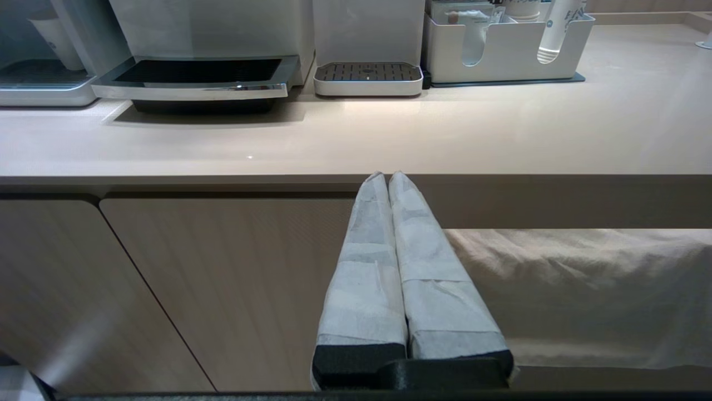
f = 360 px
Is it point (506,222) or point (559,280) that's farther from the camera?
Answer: point (559,280)
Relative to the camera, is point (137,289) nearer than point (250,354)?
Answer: yes
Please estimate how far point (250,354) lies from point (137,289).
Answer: approx. 10.7 inches
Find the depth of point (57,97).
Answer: approx. 24.0 inches
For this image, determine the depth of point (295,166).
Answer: approx. 18.8 inches
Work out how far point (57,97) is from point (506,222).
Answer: approx. 29.7 inches
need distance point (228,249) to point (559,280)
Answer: approx. 26.5 inches
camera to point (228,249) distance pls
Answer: approx. 21.6 inches
